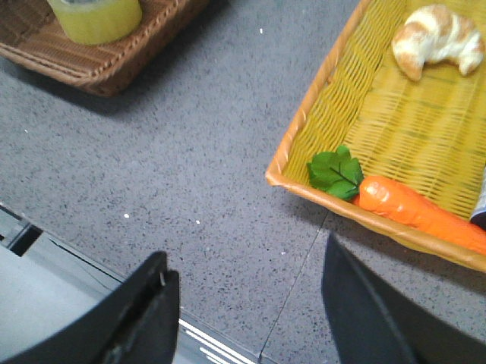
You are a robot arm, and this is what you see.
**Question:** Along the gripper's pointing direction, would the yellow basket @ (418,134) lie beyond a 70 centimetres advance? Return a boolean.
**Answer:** False

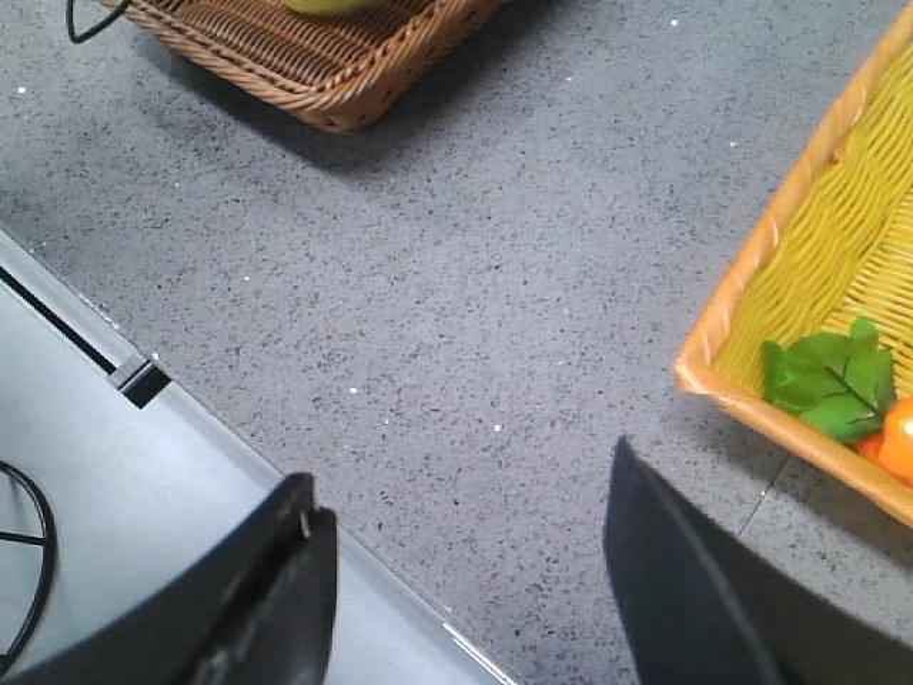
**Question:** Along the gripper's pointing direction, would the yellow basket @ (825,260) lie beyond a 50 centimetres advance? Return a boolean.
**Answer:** False

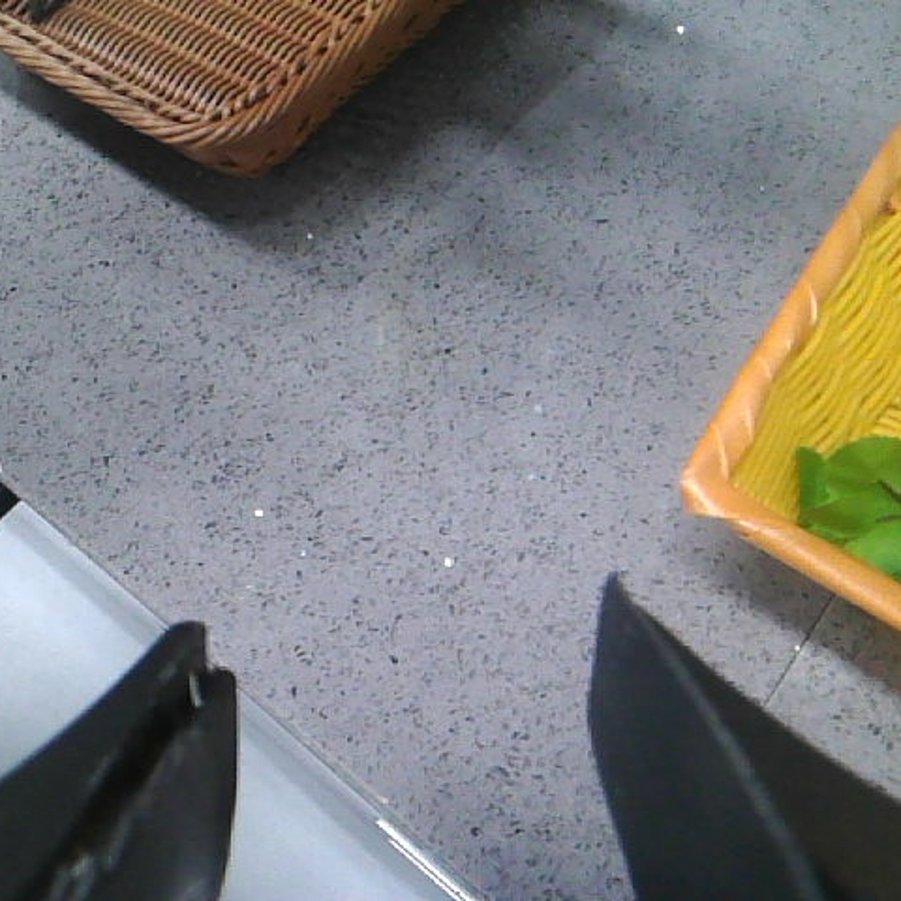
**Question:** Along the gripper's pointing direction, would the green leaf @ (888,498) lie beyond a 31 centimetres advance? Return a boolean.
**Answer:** False

